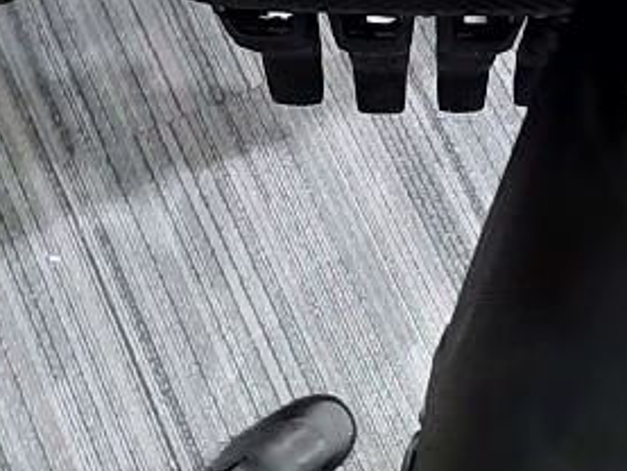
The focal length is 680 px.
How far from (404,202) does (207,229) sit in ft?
0.578

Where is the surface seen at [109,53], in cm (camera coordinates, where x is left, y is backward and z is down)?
(18.1, -66.0, -16.7)

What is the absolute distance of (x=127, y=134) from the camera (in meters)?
0.650

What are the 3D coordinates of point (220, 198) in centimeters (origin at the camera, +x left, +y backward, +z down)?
(7.9, -63.8, -3.4)

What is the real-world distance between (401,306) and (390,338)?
0.096 feet

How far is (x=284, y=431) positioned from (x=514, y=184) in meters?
0.564

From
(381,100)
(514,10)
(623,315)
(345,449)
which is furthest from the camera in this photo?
(345,449)

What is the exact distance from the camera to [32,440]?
625mm

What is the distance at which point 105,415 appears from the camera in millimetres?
623

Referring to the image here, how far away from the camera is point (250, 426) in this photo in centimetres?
61.3

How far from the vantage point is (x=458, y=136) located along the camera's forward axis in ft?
2.086

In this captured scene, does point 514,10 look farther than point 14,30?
No

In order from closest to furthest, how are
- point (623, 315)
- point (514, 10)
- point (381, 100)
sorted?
point (623, 315) < point (514, 10) < point (381, 100)

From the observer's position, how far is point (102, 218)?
0.642 meters

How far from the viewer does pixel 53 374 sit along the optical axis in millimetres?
630

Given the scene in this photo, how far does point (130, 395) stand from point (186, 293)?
9.3 centimetres

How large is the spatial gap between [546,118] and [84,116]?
0.641 meters

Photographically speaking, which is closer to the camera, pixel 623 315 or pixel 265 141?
pixel 623 315

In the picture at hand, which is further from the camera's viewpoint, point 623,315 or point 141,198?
point 141,198

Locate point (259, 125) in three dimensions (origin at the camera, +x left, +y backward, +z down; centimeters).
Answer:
(4.7, -64.5, -10.1)

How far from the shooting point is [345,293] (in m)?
0.621

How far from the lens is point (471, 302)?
2.83 inches

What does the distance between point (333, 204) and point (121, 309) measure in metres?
0.200
